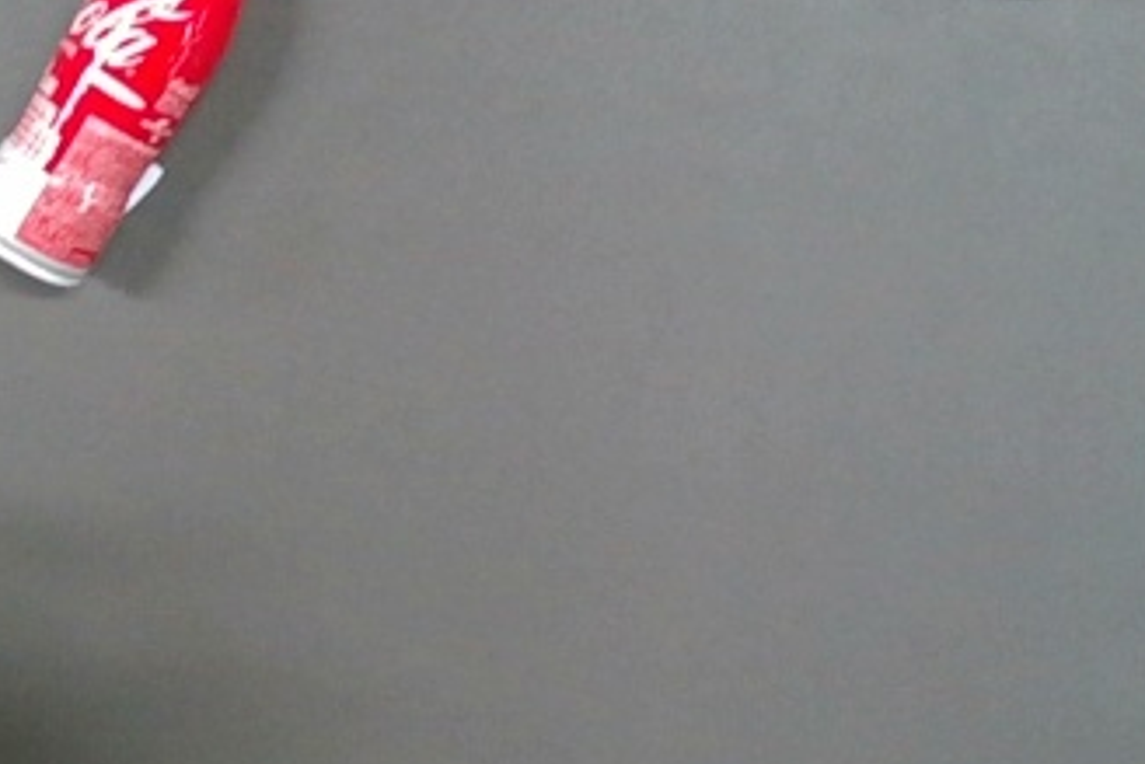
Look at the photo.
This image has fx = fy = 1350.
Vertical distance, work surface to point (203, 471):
0.0 cm
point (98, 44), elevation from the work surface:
5.7 cm
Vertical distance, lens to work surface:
55.9 cm
